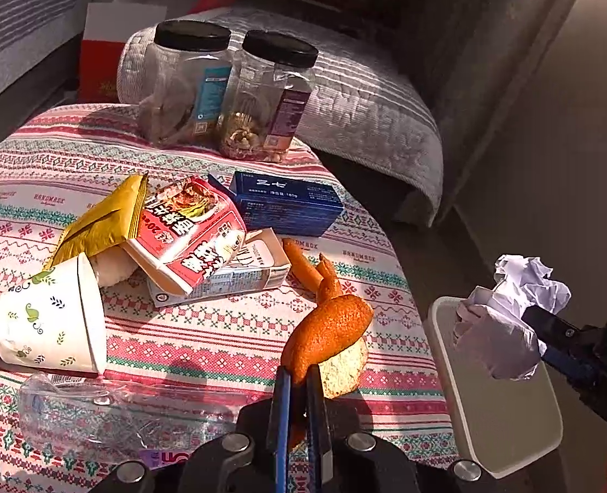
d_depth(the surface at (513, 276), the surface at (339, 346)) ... 72 mm.
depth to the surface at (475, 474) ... 57 mm.
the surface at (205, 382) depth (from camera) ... 233 mm.
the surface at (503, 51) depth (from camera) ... 535 mm.
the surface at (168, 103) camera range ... 363 mm.
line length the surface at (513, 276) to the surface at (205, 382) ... 237 mm.
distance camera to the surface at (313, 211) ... 338 mm.
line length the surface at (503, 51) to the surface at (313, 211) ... 602 mm.
